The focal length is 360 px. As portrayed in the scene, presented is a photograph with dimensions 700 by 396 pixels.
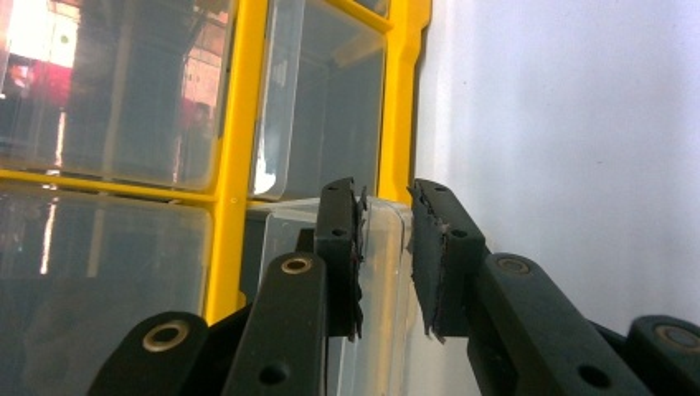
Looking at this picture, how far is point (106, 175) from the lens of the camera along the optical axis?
0.133 meters

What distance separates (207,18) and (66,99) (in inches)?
2.63

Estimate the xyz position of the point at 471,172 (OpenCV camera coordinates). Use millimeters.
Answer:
(66, -14, 196)

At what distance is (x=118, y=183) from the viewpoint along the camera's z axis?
13.6 cm

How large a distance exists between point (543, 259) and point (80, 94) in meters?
0.199

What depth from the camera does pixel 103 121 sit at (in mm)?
134

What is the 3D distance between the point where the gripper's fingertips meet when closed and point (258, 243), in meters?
0.074

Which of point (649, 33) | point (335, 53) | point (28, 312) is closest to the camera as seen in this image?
point (28, 312)

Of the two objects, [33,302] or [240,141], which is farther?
[240,141]

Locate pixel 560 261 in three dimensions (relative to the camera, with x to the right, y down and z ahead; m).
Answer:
(0.092, 0.027, 0.155)

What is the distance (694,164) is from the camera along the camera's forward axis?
0.125 metres

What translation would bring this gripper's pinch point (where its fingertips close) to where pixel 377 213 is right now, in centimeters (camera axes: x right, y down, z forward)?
(-0.2, -0.3, -1.3)

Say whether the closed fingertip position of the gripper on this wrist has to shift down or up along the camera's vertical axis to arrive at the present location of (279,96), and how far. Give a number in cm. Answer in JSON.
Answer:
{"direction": "up", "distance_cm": 5.5}

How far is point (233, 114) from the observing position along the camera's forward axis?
0.160 metres

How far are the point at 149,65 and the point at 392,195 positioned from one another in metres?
0.135

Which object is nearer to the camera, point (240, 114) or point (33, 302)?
point (33, 302)

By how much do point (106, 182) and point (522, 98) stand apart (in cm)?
18.7

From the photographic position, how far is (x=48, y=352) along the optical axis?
121mm

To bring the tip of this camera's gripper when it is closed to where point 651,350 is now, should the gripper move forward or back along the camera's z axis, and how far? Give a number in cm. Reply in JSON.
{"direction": "back", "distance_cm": 6.4}

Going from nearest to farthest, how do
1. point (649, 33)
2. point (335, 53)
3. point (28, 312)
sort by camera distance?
point (28, 312), point (649, 33), point (335, 53)

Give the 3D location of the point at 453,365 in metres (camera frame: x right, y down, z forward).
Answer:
(0.055, 0.089, 0.191)

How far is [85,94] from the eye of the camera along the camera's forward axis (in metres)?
0.130

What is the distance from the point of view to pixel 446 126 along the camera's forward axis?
21.3 cm

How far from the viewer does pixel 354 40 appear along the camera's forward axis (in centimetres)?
21.1

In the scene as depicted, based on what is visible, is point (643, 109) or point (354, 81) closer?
point (643, 109)

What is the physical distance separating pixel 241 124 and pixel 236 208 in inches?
1.49

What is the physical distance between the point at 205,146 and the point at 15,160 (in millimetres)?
62
